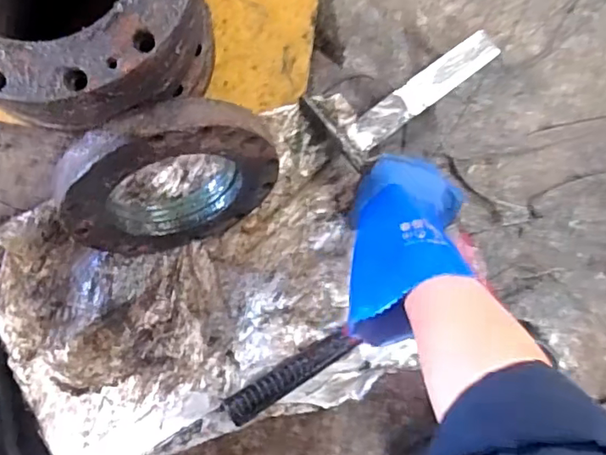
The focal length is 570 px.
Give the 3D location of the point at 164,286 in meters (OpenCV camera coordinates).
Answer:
(-0.149, 0.063, 0.606)

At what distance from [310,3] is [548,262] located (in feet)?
1.319

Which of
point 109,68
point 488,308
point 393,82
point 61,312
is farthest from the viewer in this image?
point 393,82

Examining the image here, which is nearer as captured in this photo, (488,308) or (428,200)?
(488,308)

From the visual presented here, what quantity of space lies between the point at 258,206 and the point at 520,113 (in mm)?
329

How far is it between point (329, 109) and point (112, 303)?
0.985 feet

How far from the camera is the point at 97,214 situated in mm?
502

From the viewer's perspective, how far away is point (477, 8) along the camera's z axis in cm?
65.4

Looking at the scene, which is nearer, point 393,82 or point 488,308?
point 488,308

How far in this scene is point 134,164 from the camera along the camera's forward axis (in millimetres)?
455

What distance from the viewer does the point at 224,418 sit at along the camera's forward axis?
0.611m

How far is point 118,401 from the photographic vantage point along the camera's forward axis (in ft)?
1.917

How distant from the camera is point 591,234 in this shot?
0.672 metres

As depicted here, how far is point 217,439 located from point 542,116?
0.525m

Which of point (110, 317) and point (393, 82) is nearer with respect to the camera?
point (110, 317)

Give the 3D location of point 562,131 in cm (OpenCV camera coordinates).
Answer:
(30.5, -11.3, 67.0)

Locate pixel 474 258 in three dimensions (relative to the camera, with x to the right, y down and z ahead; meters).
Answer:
(0.189, 0.034, 0.626)

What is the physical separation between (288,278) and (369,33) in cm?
28.7

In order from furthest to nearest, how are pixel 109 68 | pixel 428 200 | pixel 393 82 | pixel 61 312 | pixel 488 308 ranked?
pixel 393 82, pixel 61 312, pixel 428 200, pixel 488 308, pixel 109 68

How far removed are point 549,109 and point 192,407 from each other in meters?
0.529

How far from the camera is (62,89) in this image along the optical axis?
1.142 ft

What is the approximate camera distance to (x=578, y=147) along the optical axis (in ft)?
2.204

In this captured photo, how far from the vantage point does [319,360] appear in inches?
23.71
